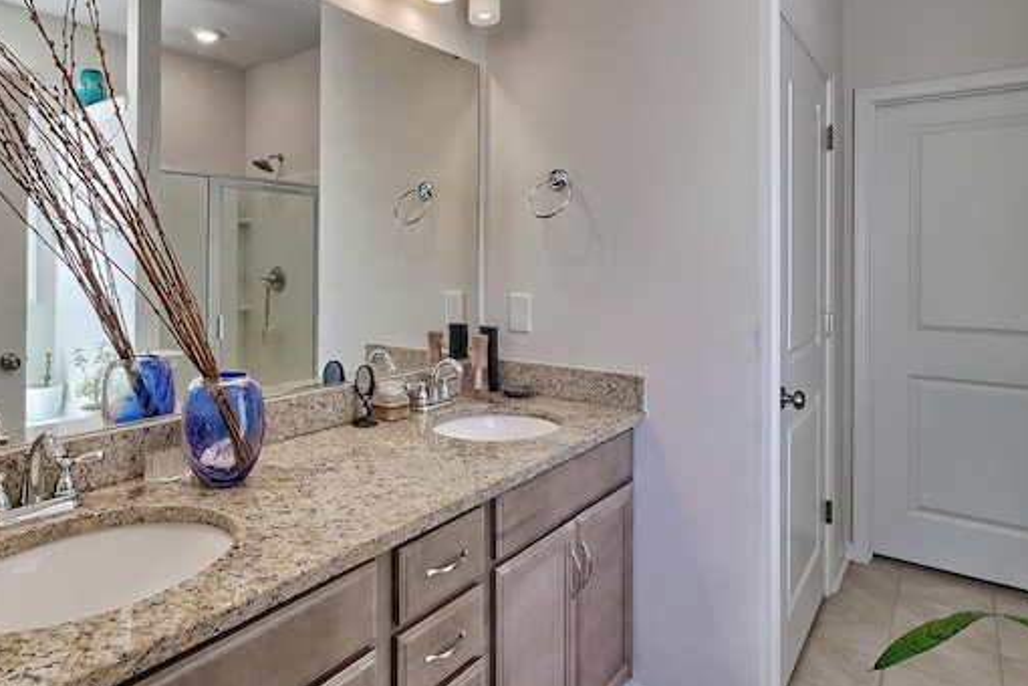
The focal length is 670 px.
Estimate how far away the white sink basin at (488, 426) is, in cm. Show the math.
Edge pixels: (432, 428), (559, 428)
Physical size ≈ 35.8 cm
Size in the image = 559 - 432 = 127 px
Depth = focal length * physical size / size in the image = 670 * 35.8 / 127 = 188.9 cm
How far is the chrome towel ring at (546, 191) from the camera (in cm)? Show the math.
Edge pixels: (528, 212), (570, 177)
Physical size ≈ 16.9 cm
Size in the image = sqrt((570 - 528)^2 + (212 - 177)^2) = 55 px
Depth = focal length * physical size / size in the image = 670 * 16.9 / 55 = 205.9 cm
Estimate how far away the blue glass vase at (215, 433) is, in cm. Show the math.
Edge pixels: (224, 371), (224, 487)
Physical size ≈ 21.5 cm
Size in the image = 487 - 371 = 116 px
Depth = focal length * physical size / size in the image = 670 * 21.5 / 116 = 124.2 cm
